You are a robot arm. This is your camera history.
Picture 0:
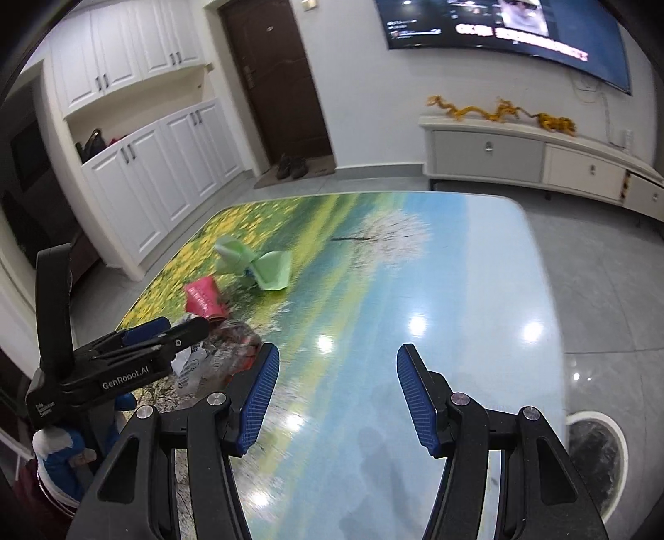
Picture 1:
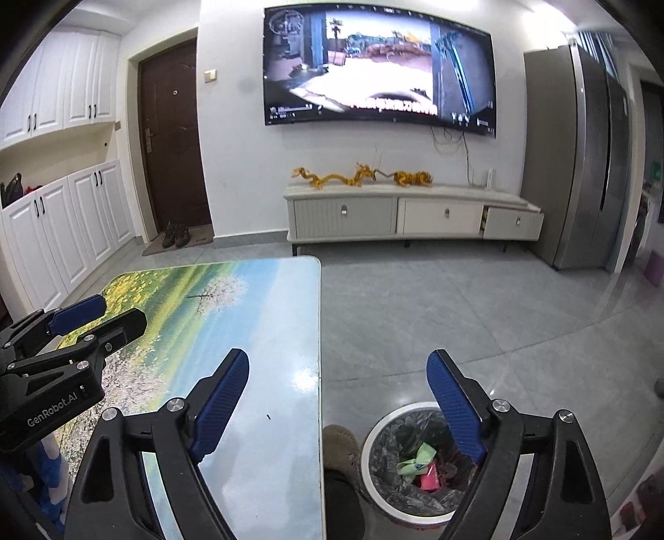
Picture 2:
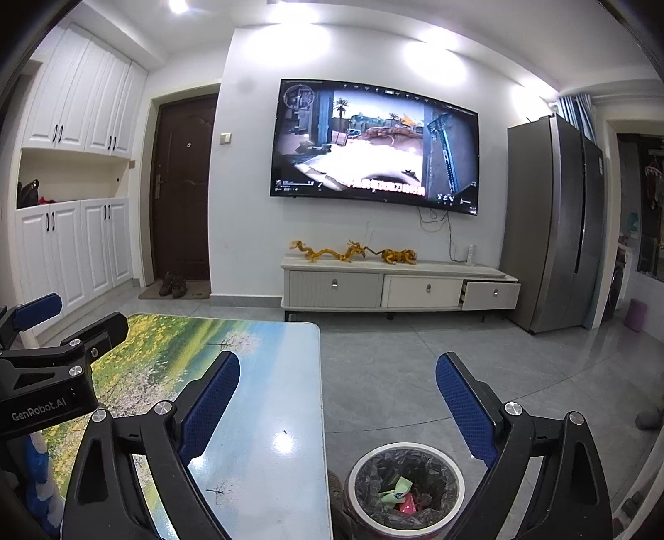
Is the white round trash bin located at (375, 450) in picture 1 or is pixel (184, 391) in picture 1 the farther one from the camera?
the white round trash bin located at (375, 450) in picture 1
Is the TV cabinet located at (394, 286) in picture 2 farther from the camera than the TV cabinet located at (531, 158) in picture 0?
yes
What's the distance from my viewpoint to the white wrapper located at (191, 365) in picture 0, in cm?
18.2 cm
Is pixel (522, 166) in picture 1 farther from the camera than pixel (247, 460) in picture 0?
yes
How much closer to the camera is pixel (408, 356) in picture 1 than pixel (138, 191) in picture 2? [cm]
96.7 cm
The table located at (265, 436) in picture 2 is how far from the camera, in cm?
30.1 cm
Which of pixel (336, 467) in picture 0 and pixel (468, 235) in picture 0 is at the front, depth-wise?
pixel (336, 467) in picture 0
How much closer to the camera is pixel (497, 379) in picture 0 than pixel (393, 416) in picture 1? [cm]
26.8 cm
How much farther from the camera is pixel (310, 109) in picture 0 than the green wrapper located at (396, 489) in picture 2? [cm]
143.4 cm
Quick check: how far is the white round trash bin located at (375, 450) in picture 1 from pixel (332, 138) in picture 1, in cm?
157.3 cm
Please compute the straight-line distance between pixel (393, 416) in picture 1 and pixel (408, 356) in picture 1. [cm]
48.1 cm
